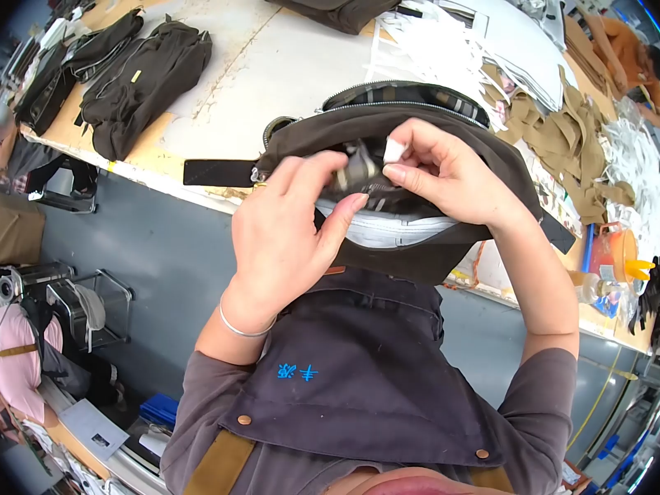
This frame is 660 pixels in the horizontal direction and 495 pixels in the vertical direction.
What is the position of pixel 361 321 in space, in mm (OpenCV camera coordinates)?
(39, 92, 307)

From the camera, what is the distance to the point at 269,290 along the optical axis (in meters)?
0.183

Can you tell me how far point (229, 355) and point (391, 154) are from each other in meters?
0.265

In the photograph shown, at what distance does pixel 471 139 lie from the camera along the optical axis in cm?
19.0

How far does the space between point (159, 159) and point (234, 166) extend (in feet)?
0.957

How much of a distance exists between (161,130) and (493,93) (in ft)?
2.049

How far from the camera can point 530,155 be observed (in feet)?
1.195

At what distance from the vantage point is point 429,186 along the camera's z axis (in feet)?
0.635

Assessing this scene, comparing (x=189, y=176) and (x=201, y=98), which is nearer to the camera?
(x=189, y=176)

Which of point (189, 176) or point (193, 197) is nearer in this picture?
point (189, 176)

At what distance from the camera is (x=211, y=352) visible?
0.256 meters

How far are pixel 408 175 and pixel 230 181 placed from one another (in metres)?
0.145

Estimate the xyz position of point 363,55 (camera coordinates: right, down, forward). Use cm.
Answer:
(6.0, -34.6, 36.0)

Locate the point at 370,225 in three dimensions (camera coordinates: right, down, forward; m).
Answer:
(0.040, -0.022, 0.251)

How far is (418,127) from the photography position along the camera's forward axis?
18.3 cm

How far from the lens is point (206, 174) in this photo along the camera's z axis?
0.171m

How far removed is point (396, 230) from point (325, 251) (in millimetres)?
96

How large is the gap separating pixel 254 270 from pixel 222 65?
0.414 meters

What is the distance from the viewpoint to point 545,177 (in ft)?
1.207

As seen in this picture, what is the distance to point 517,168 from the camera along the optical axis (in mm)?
199
